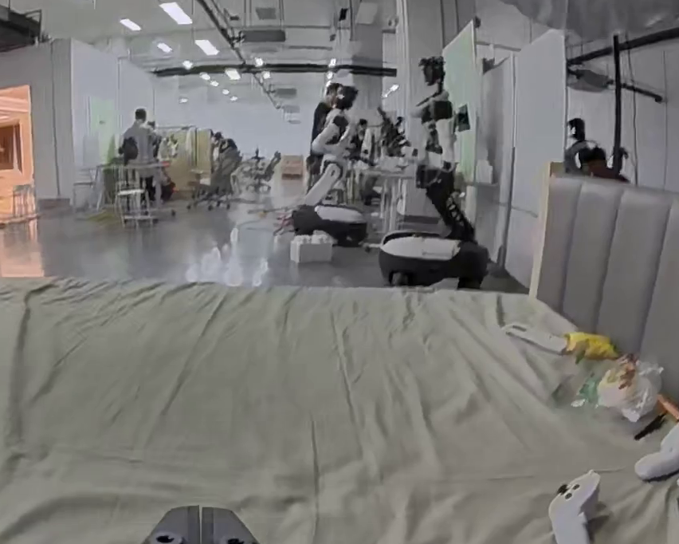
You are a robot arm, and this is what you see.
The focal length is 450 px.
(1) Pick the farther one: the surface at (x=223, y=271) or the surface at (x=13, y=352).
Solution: the surface at (x=223, y=271)
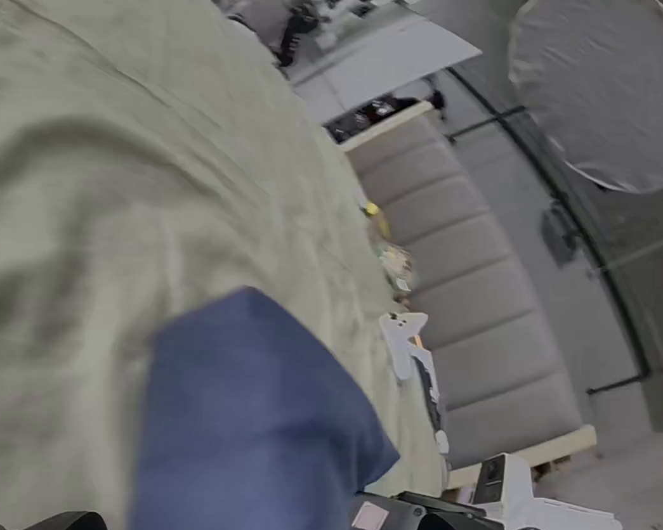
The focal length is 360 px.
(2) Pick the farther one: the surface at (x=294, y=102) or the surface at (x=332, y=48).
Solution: the surface at (x=332, y=48)
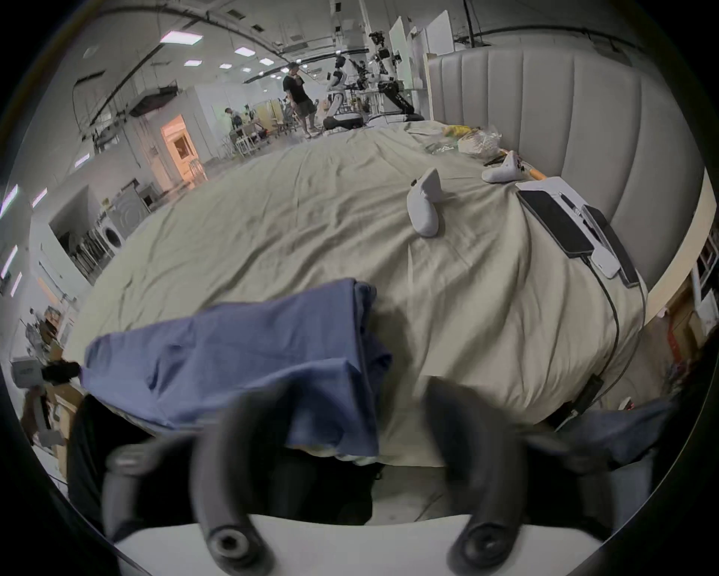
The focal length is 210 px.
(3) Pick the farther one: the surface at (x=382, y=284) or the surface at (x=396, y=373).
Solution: the surface at (x=382, y=284)
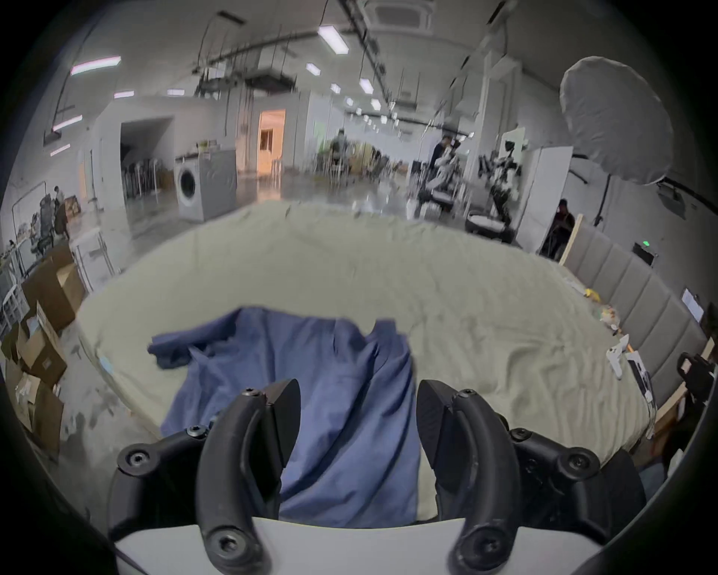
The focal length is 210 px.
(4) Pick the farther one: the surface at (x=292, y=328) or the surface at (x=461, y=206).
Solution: the surface at (x=461, y=206)
